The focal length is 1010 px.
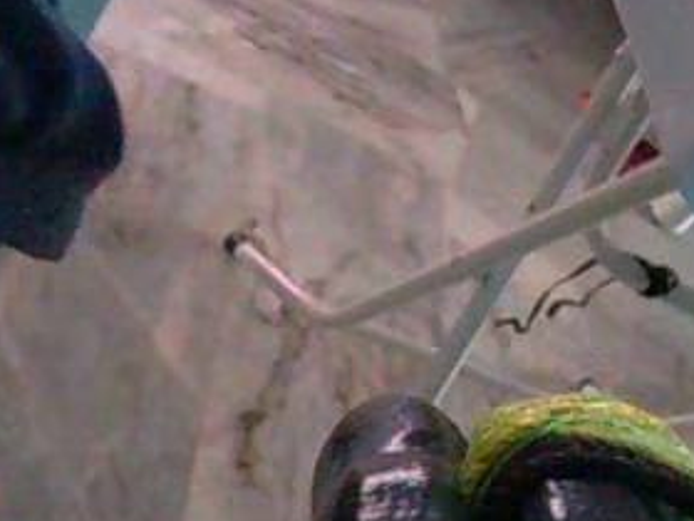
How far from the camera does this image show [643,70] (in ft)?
1.20

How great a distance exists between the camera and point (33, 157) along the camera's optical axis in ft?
1.10

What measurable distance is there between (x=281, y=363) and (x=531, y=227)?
1.623 ft

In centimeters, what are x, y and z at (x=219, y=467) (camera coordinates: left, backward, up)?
(13.5, -105.7, -22.1)

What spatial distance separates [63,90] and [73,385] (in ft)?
2.44

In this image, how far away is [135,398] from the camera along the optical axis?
41.71 inches

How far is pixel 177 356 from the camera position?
1126mm

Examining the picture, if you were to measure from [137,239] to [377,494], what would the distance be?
3.829ft

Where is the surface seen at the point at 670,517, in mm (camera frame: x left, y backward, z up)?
(-24, -73, -19)

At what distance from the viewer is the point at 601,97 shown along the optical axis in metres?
0.91

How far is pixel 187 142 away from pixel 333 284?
26.7 cm

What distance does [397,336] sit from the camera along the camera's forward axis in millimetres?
1328

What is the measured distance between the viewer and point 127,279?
1.16m

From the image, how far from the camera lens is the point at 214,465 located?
41.57 inches

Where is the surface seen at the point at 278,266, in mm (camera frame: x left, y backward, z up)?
(86, -1300, -11)

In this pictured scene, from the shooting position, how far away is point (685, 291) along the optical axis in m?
0.95
